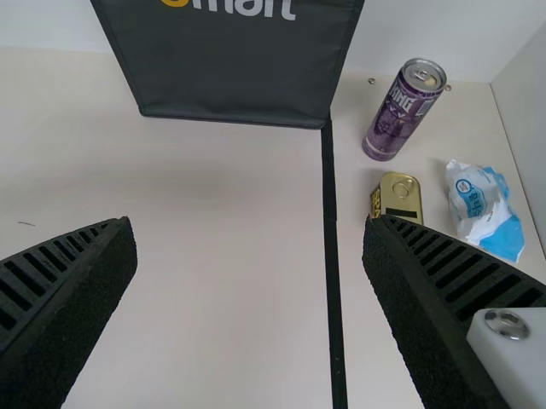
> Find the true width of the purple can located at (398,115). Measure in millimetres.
56mm.
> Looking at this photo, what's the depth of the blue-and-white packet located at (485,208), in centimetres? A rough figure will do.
44cm.
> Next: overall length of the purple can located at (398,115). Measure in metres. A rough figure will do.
0.16m.
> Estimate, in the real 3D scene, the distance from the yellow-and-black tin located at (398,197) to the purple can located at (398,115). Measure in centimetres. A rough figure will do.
11cm.
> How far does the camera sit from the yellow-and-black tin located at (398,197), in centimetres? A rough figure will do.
45cm.
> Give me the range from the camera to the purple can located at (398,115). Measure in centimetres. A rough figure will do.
43cm.
